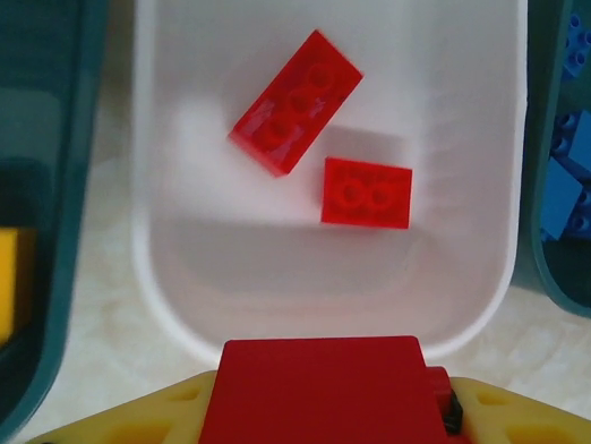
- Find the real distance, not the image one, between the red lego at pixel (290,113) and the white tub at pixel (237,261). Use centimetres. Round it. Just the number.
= 8
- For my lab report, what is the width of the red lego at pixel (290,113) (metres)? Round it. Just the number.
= 0.03
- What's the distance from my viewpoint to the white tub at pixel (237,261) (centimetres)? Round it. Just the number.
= 22
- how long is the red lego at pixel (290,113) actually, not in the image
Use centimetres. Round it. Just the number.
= 6
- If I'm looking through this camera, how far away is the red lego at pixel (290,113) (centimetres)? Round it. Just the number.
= 20
